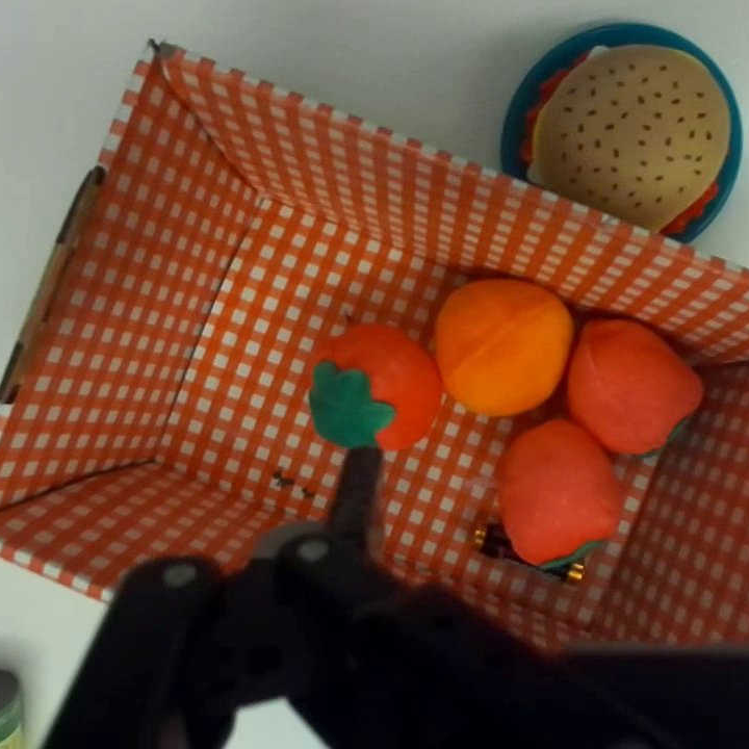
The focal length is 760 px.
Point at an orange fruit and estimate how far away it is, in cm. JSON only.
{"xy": [502, 345], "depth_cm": 30.1}
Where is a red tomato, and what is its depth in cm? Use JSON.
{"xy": [405, 380], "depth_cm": 29.5}
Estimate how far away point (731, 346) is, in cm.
29.9
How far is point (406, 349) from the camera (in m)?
0.300
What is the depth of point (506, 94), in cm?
33.8
